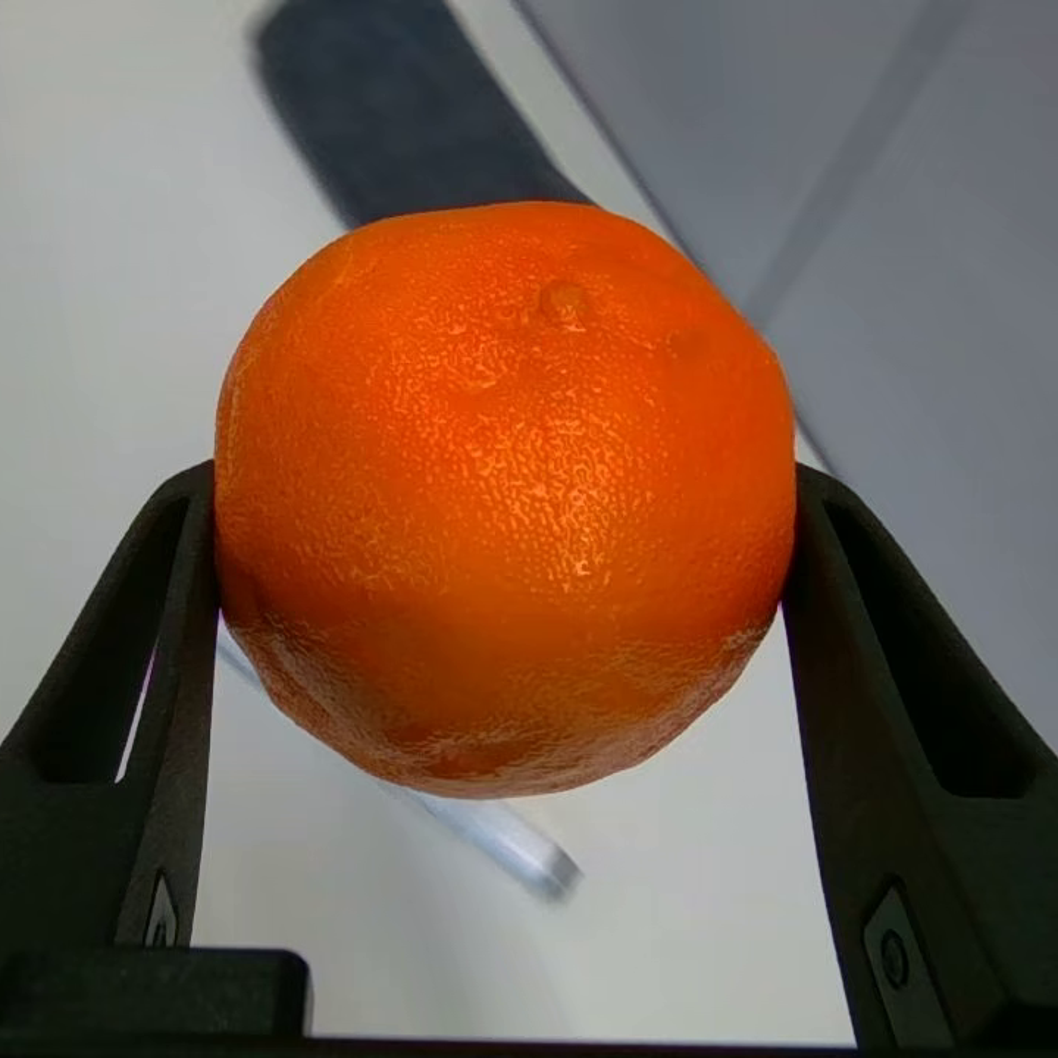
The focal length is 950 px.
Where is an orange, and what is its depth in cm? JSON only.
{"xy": [501, 504], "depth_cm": 9.3}
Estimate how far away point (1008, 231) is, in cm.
28.5
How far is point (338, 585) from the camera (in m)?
0.100
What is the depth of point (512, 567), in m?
0.093
